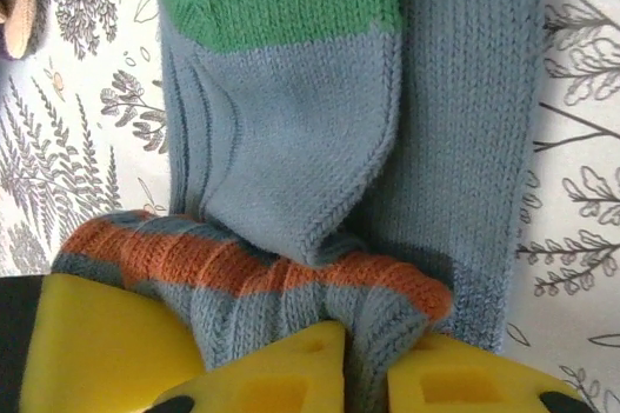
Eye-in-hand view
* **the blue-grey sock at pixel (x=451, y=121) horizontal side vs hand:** Right
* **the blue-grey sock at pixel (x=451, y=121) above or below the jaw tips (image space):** Above
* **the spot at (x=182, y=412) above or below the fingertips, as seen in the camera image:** Below
